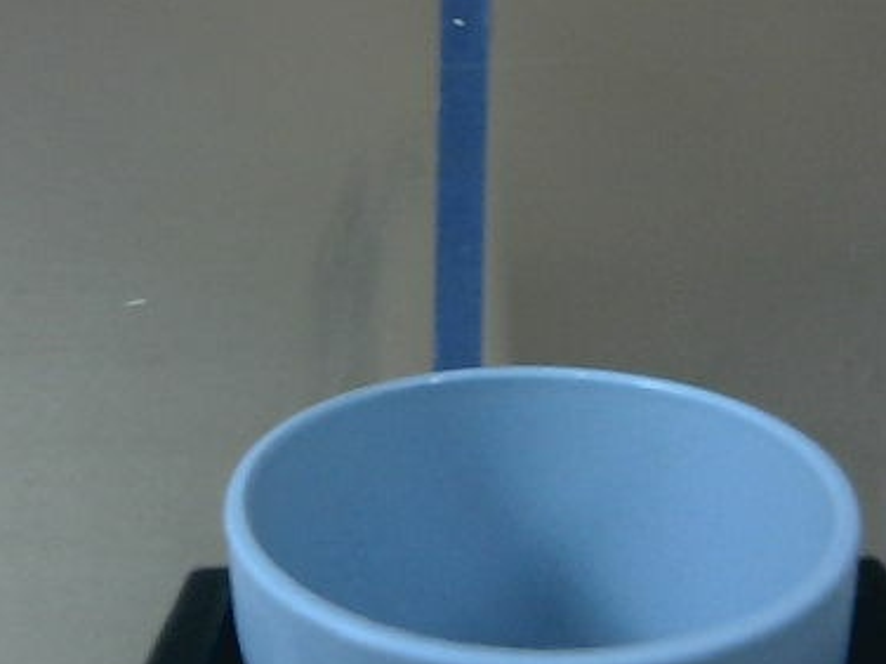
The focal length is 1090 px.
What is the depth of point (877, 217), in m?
0.222
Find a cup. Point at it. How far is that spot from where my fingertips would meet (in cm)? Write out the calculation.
Where the fingertips would meet: pixel (529, 601), depth ≈ 16.0 cm
Cup: pixel (514, 568), depth ≈ 16.8 cm
Forward = object depth - fingertip depth = 16.8 - 16.0 = 0.8 cm
Right of the fingertips ≈ -0.2 cm
Down from the fingertips ≈ -0.2 cm
Total distance = √(forward² + right² + down²) = √(0.8² + (-0.2)² + (-0.2)²) = 0.8 cm
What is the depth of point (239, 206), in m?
0.220
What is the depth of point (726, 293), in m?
0.223
